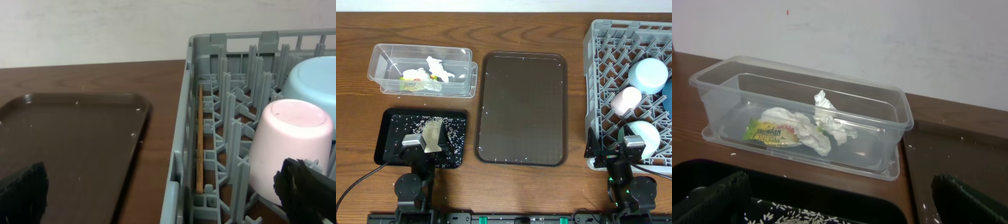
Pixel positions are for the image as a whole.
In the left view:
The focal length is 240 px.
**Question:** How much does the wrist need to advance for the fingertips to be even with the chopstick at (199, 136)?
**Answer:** 8.1 inches

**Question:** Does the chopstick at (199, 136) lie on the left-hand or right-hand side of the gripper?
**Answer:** right

